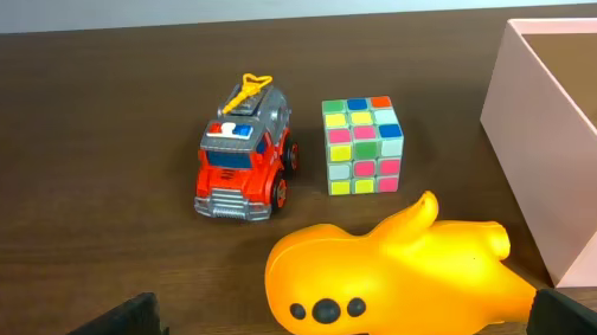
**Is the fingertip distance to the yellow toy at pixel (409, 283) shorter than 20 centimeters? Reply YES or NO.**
YES

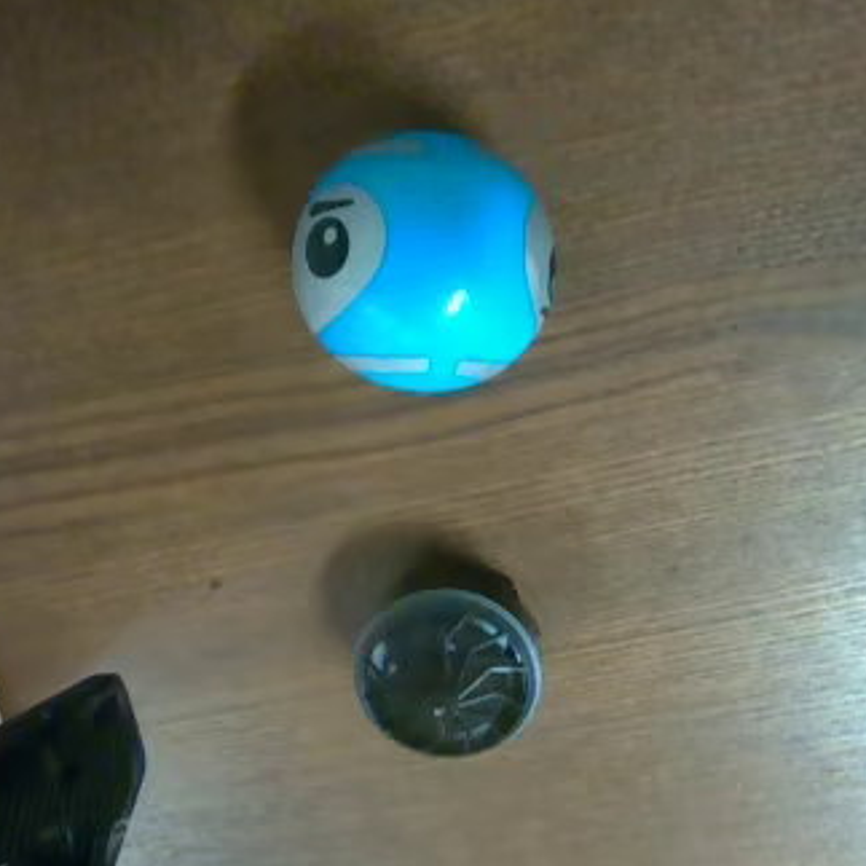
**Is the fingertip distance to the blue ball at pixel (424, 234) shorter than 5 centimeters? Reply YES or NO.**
NO

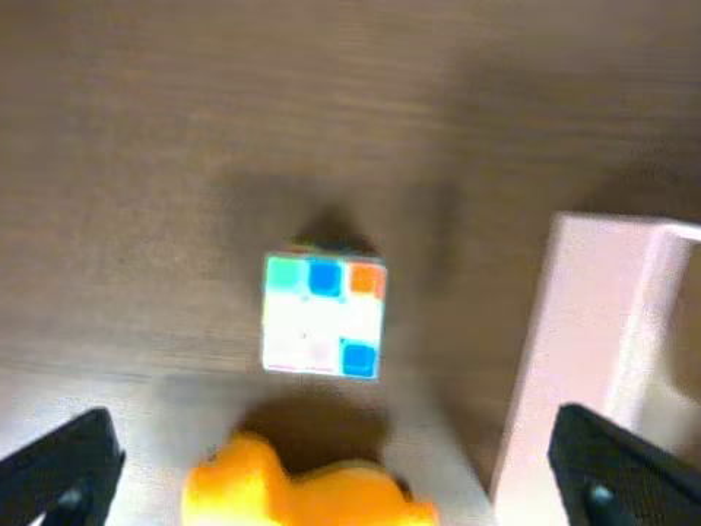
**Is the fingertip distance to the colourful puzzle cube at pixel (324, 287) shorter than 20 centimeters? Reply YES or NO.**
YES

